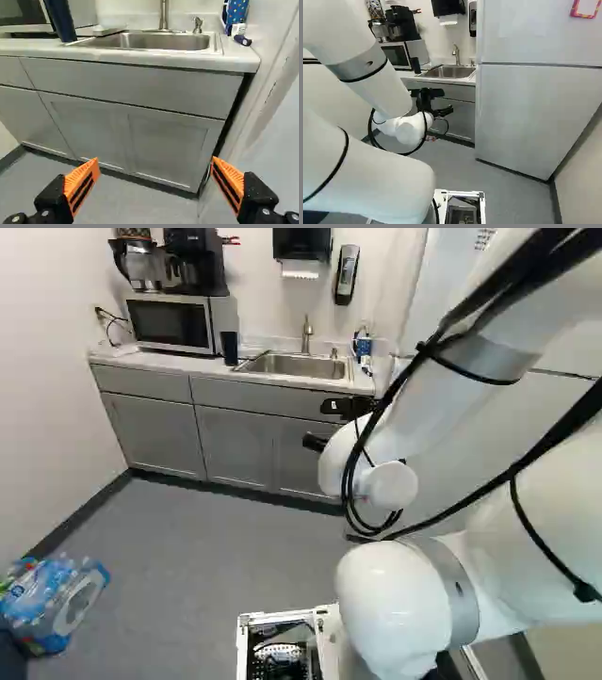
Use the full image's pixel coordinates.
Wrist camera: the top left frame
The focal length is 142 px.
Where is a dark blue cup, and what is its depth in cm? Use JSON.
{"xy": [60, 17], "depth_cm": 55.0}
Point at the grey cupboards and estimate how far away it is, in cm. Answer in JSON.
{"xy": [163, 142], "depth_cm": 66.9}
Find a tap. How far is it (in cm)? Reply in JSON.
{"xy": [163, 7], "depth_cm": 76.9}
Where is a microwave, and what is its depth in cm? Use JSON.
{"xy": [9, 3], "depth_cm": 64.6}
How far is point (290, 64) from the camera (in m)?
0.25
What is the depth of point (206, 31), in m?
0.81
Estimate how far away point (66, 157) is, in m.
1.04
